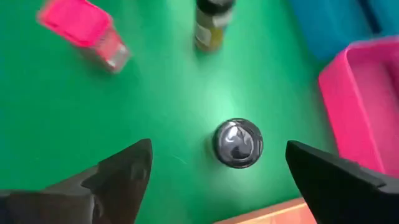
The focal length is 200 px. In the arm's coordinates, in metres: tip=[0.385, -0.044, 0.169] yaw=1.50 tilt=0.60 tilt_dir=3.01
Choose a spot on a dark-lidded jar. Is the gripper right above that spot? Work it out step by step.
Dark-lidded jar: at (237, 143)
Going straight down, the gripper lands at: (204, 156)
Gap right in the picture ≈ 0.022 m
Gap up in the picture ≈ 0.008 m
Picture right, in the arm's axes = (cos(yaw), sin(yaw)) = (cos(1.50), sin(1.50)) = (0.071, 0.997)
Picture up, in the arm's axes = (-sin(yaw), cos(yaw)) = (-0.997, 0.071)
Move = gap right × picture right + gap up × picture up = 0.022 × (0.071, 0.997) + 0.008 × (-0.997, 0.071) = (-0.006, 0.023) m
Goal = tip + move = (0.385, -0.044) + (-0.006, 0.023) = (0.379, -0.021) m
Length of the move = √((-0.006)² + 0.023²) = 0.024 m
Lined up (within 0.02 m)? 0.024 ≥ 0.02, so no
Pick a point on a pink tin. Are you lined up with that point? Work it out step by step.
Pink tin: at (84, 28)
Going straight down, the gripper lands at: (204, 156)
Gap right in the picture ≈ -0.133 m
Gap up in the picture ≈ 0.130 m
Picture right, in the arm's axes = (cos(yaw), sin(yaw)) = (cos(1.50), sin(1.50)) = (0.071, 0.997)
Picture up, in the arm's axes = (-sin(yaw), cos(yaw)) = (-0.997, 0.071)
Move = gap right × picture right + gap up × picture up = -0.133 × (0.071, 0.997) + 0.130 × (-0.997, 0.071) = (-0.139, -0.123) m
Goal = tip + move = (0.385, -0.044) + (-0.139, -0.123) = (0.246, -0.167) m
Length of the move = √((-0.139)² + (-0.123)²) = 0.186 m
Lined up (within 0.02 m)? 0.186 ≥ 0.02, so no
